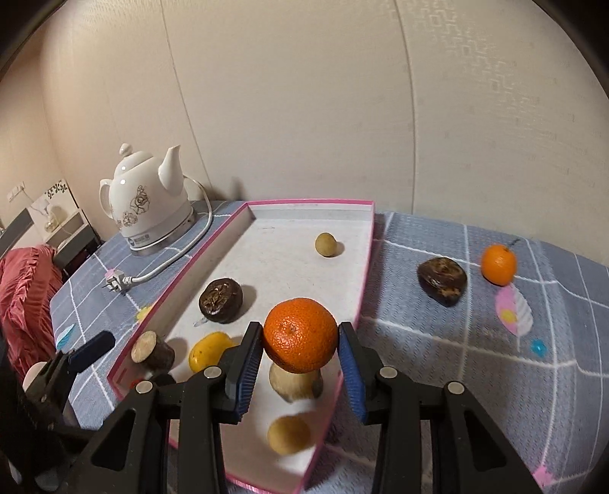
<question>The orange @ (x=301, y=331) or the dark fruit @ (x=220, y=301): which one is nearer the camera? Use a full sentence.</question>
<answer>Out of the orange @ (x=301, y=331) and the dark fruit @ (x=220, y=301), closest to the camera is the orange.</answer>
<question>How wide is the orange @ (x=301, y=331) from the gripper's point of view? Use a full sentence.</question>
<answer>From the image, the width of the orange @ (x=301, y=331) is estimated at 3.6 cm.</answer>
